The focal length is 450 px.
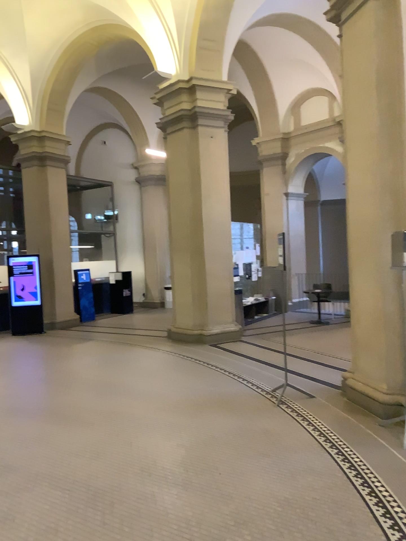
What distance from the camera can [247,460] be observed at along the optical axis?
11.3 feet

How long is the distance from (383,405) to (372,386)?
224 millimetres

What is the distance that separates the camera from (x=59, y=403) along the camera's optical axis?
4.91m

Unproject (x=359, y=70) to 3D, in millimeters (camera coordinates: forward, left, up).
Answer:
(4422, -1546, 1915)

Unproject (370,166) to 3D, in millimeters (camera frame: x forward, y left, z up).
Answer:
(4312, -1609, 936)

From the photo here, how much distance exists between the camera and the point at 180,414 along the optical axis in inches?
176

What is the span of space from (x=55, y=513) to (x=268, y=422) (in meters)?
2.04

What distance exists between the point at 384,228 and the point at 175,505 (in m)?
2.99

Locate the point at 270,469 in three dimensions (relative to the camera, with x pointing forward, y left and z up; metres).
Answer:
(3.31, -0.50, -1.51)

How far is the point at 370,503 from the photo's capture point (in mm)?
2820

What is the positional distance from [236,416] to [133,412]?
106 cm

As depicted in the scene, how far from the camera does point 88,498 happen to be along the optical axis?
3.01 m

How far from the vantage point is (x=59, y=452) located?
3.73 meters

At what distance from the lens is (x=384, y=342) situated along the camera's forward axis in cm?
426

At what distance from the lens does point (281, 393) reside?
194 inches

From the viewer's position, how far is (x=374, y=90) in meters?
4.22
